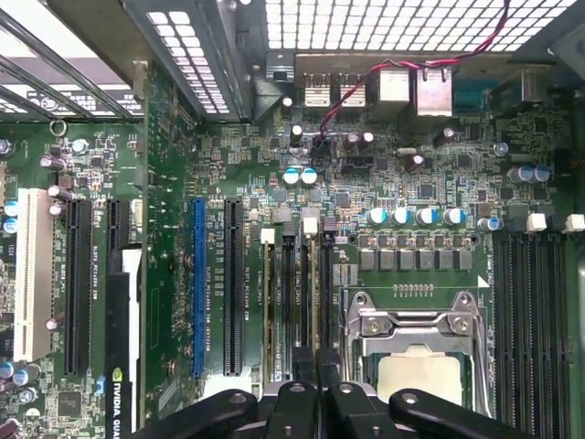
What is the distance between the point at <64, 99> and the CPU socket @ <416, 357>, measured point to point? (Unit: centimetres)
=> about 21.4 centimetres
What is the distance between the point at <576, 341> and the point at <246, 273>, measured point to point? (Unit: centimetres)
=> about 18.2 centimetres
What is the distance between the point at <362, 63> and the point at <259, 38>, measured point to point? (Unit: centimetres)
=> about 5.1 centimetres
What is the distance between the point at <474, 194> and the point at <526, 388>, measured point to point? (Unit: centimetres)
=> about 10.6 centimetres
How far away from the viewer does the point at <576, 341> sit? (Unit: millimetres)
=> about 193 millimetres
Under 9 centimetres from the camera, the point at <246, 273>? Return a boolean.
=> false
